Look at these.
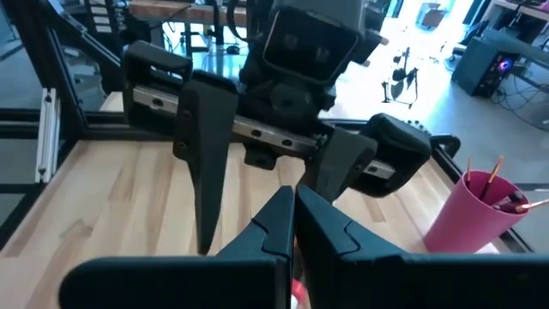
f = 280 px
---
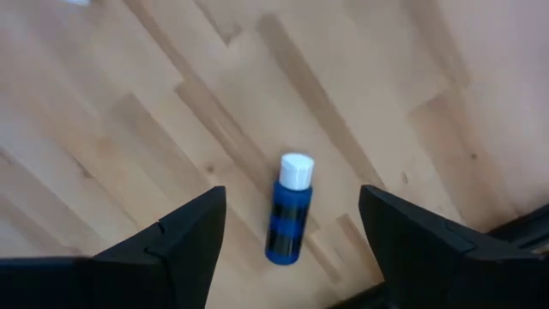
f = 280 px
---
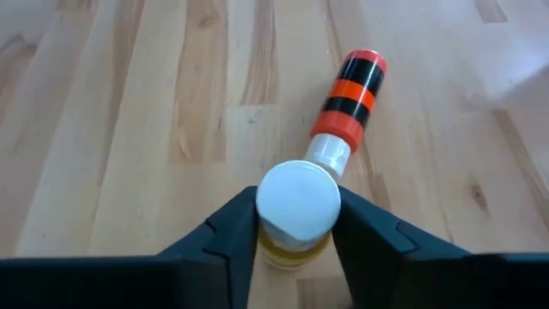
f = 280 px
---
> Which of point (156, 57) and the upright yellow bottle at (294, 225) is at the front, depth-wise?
The upright yellow bottle at (294, 225)
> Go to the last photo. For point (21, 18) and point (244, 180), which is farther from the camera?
Point (21, 18)
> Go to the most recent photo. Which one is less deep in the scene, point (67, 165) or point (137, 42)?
Point (67, 165)
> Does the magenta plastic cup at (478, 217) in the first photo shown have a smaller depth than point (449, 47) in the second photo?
No
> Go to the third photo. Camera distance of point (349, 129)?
18.0 centimetres
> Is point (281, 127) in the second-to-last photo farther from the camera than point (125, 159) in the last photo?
Yes
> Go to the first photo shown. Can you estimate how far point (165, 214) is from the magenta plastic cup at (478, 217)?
42.0 centimetres
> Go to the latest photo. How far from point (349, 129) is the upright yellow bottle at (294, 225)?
10.7 centimetres
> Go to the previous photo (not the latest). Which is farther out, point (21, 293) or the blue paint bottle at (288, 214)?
The blue paint bottle at (288, 214)
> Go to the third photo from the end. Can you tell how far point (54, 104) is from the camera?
45.1 centimetres
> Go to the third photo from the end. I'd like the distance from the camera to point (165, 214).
41.9 centimetres
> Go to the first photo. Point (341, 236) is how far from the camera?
6.7 centimetres
